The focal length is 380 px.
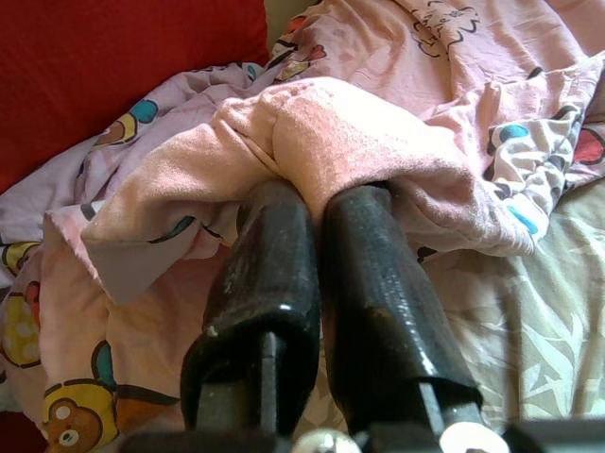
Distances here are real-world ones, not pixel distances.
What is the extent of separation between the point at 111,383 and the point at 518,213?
1.224 feet

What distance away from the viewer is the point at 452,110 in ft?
1.34

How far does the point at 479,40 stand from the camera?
518 millimetres

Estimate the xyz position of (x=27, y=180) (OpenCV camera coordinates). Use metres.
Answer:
(-0.309, -0.049, 0.428)

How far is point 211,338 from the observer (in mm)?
69

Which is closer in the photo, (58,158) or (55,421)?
(55,421)

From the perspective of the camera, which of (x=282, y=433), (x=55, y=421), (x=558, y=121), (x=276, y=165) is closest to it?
(x=282, y=433)

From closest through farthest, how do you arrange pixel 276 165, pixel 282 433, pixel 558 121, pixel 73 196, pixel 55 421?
pixel 282 433
pixel 276 165
pixel 55 421
pixel 558 121
pixel 73 196

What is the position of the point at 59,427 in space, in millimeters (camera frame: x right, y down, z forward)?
(-184, 158, 289)

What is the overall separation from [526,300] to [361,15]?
514 millimetres

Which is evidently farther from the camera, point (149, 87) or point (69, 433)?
point (149, 87)

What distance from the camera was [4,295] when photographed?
0.38 meters

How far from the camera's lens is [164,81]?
53.1 centimetres

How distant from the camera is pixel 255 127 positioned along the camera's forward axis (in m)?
0.10

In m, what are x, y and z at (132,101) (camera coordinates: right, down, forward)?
(-0.222, -0.163, 0.500)

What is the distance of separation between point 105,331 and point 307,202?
0.30 metres

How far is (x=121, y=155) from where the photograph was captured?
435 millimetres

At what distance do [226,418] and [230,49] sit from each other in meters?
0.65

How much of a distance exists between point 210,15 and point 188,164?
1.669 ft

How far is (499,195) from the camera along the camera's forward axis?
0.35 m

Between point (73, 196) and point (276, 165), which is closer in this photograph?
point (276, 165)

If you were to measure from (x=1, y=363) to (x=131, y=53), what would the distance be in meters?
0.36

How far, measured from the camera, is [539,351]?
31.2 centimetres
